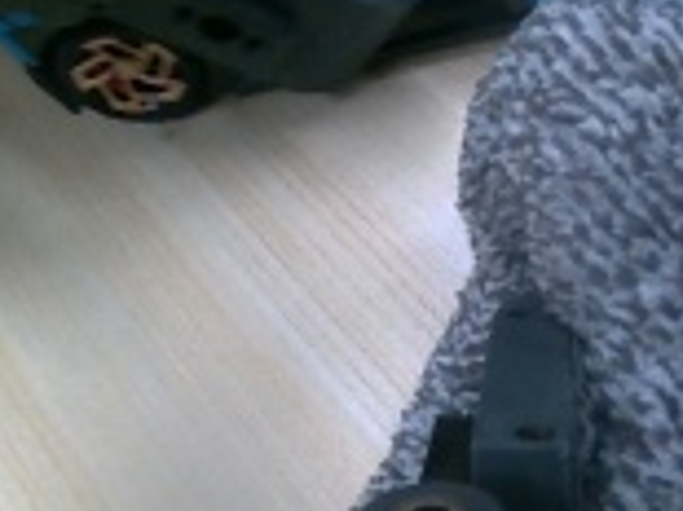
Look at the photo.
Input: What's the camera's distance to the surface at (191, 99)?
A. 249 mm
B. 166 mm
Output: B
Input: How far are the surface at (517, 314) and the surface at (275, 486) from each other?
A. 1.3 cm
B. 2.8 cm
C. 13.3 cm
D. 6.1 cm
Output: D
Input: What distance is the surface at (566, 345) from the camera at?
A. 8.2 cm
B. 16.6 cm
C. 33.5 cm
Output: A
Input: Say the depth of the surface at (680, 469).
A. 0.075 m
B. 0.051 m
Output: A
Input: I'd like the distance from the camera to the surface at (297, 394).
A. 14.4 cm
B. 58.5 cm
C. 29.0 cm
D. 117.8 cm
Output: A
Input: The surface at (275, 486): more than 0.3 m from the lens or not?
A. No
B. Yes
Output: A
